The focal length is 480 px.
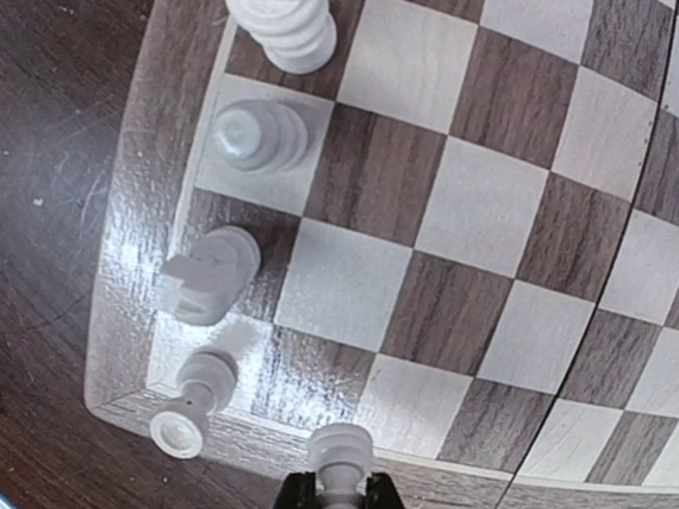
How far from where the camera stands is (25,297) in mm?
155

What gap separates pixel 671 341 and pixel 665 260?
29 millimetres

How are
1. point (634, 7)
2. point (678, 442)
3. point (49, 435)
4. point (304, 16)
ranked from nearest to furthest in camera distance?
1. point (304, 16)
2. point (634, 7)
3. point (678, 442)
4. point (49, 435)

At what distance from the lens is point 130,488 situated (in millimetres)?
174

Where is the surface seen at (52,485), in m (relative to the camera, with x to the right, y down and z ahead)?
(-0.134, 0.110, 0.177)

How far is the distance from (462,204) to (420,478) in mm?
87

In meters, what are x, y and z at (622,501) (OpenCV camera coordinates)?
(0.108, 0.095, 0.143)

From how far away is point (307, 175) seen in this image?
11.9cm

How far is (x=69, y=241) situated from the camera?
0.491ft

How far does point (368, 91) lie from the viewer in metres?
0.114

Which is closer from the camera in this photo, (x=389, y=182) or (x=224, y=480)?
(x=389, y=182)

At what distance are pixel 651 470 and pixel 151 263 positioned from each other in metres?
0.188

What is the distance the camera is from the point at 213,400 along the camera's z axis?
12.1 cm

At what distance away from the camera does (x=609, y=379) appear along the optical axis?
0.428 ft

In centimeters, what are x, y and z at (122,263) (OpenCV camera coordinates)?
(-6.2, 0.3, 12.6)

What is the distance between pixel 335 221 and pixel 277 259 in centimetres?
1.8

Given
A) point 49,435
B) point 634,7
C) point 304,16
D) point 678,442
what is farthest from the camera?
point 49,435

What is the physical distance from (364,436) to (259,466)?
0.051 metres

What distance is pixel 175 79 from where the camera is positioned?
11.4cm

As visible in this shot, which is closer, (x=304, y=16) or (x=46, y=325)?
(x=304, y=16)

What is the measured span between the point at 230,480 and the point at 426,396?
9.2 centimetres

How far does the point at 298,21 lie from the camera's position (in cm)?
6.9

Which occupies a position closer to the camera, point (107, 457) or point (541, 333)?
point (541, 333)
